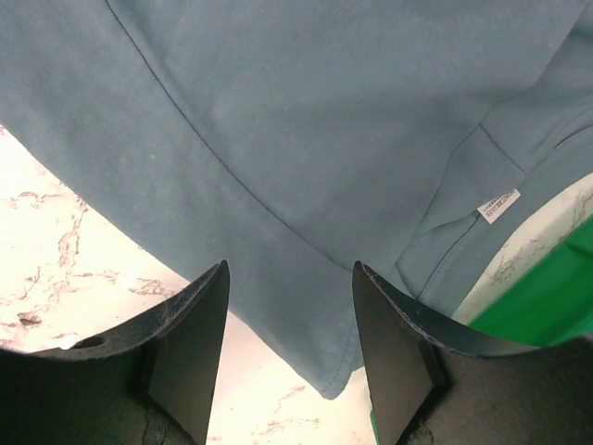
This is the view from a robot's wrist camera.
[request] Is the white label at (498, 206) less than 50 cm out from the lens? Reply YES or NO.
[reply] YES
[request] What's the depth of the spot at pixel (495, 150) in this frame, in cm? Answer in a sentence.
[reply] The camera is 20.8 cm from the spot at pixel (495, 150).
[request] how far away is the spot at pixel (79, 73) from the camera in this shot
(in cm) Tell me briefly.
[reply] 17.6 cm or so.
[request] Determine whether the spot at pixel (373, 253) or the spot at pixel (208, 46) is closer to the camera. Answer in a sentence.
[reply] The spot at pixel (208, 46) is in front.
[request] Work out how far the spot at pixel (345, 28) is from the camera's viewpoint. (in cm) Tell me briefly.
[reply] Estimated at 18.2 cm.
[request] Are the camera and the spot at pixel (346, 49) separated by more than 8.3 cm? Reply YES or NO.
[reply] YES
[request] Depth reading at the spot at pixel (28, 232), in cm? Tell me briefly.
[reply] Roughly 19.7 cm.
